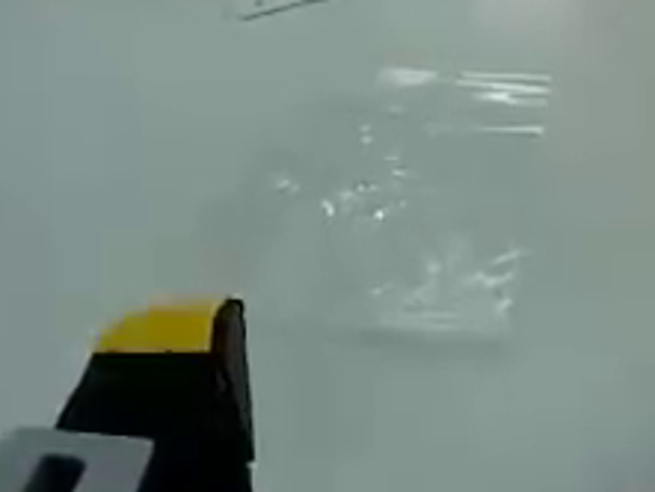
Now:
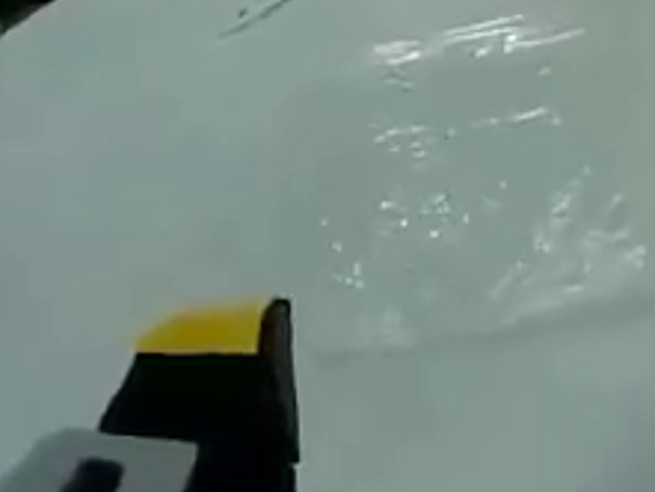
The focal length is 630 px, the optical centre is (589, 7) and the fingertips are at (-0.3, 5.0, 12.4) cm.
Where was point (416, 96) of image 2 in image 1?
[402, 122]
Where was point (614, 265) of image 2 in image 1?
[485, 309]
